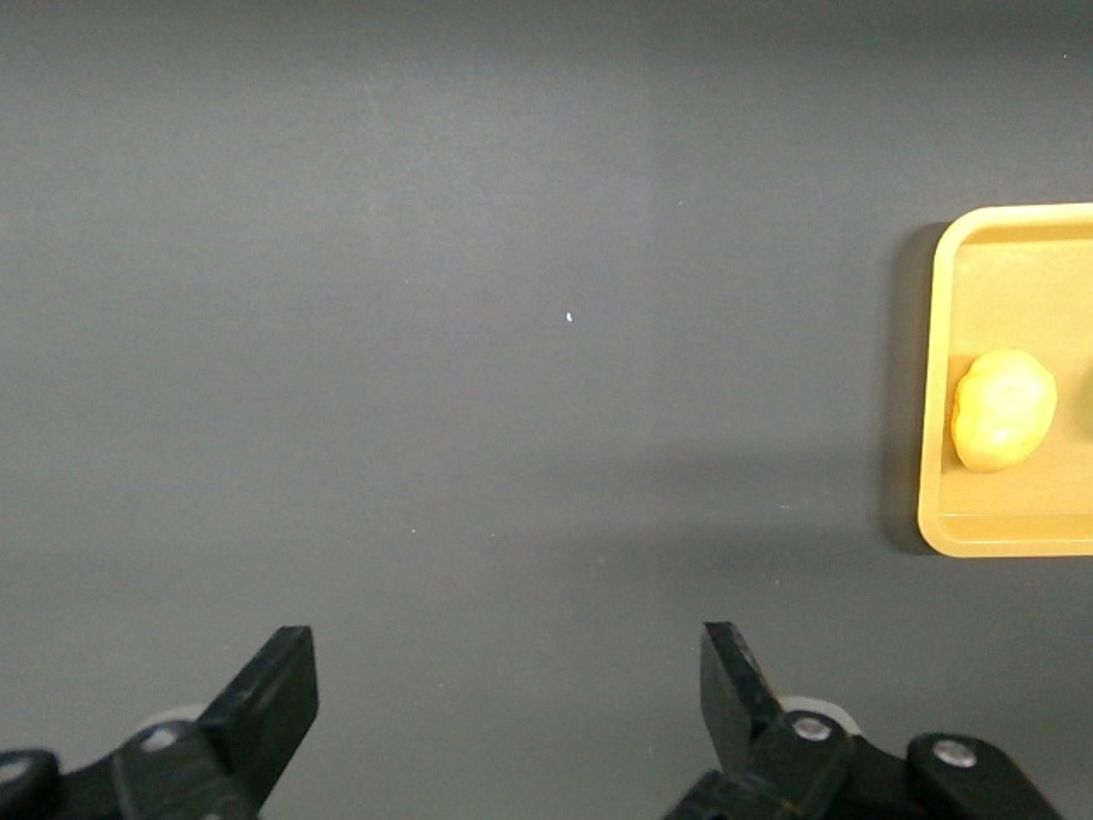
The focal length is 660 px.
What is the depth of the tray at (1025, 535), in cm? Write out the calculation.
True size ≈ 26.2 cm
Opposite edges: (1005, 207), (1005, 556)
Apparent size = 556 - 207 = 349 px
Depth = focal length * true size / apparent size = 660 * 26.2 / 349 = 49.5 cm
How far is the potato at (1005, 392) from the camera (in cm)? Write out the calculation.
True size ≈ 8.7 cm
Opposite edges: (1005, 351), (1005, 468)
Apparent size = 468 - 351 = 117 px
Depth = focal length * true size / apparent size = 660 * 8.7 / 117 = 49.1 cm
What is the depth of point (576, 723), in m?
0.578
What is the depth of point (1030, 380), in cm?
47.0
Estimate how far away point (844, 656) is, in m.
0.557
